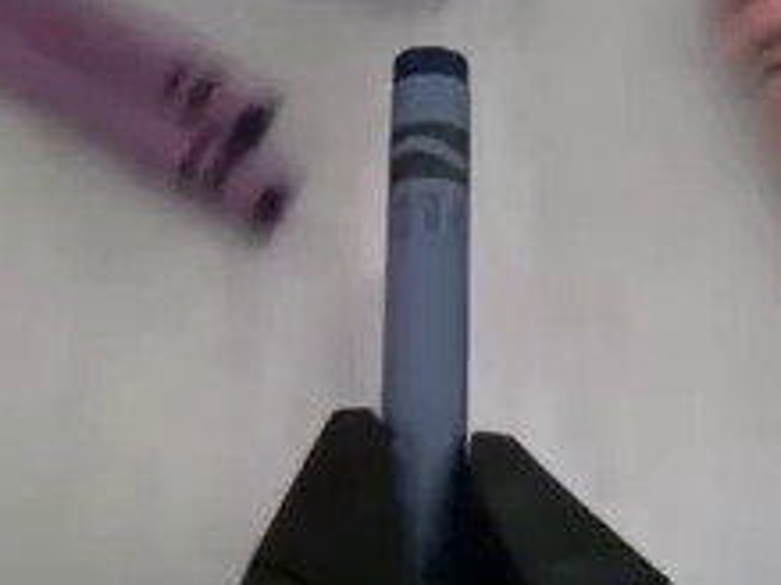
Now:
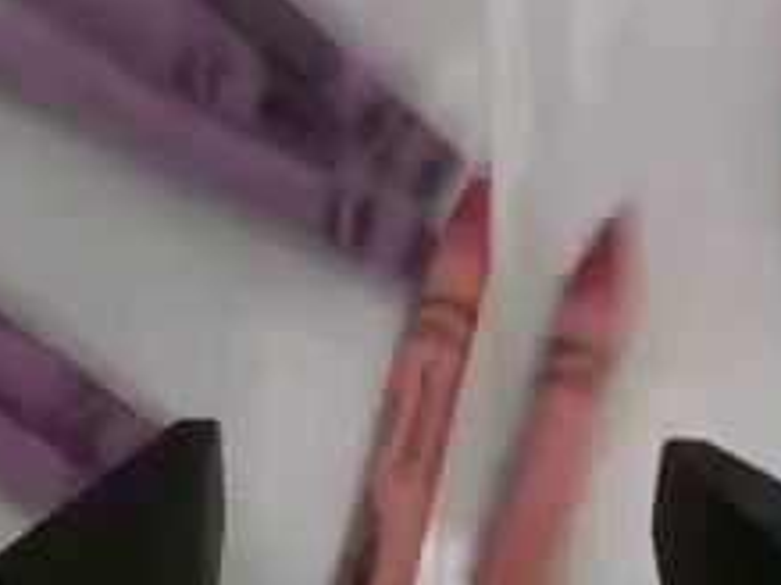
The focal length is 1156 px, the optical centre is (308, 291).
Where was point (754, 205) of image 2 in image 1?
out of view
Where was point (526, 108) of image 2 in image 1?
out of view
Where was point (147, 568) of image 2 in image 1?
on the gripper
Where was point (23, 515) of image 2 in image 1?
[140, 177]
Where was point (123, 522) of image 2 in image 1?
on the gripper
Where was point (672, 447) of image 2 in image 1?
on the gripper
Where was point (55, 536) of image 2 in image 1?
on the gripper
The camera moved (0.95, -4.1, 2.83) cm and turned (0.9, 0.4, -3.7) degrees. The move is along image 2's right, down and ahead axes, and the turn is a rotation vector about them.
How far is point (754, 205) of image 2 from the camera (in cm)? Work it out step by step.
Match in image 1: out of view, so can't triangulate
Estimated depth ≈ 15.6 cm
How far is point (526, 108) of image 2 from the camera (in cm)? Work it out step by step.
Match in image 1: out of view, so can't triangulate
Estimated depth ≈ 15.8 cm
